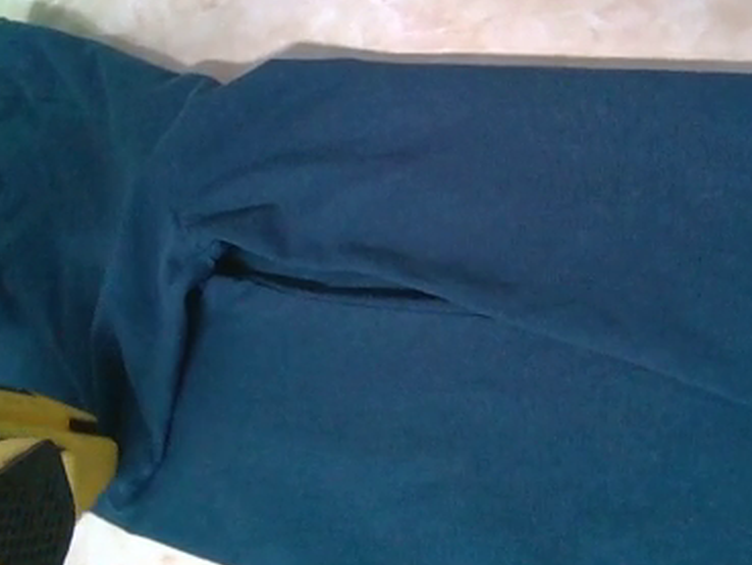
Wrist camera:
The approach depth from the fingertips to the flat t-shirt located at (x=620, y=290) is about 0.147 m.
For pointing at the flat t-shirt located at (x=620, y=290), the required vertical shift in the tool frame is down.
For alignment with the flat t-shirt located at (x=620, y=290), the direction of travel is right.
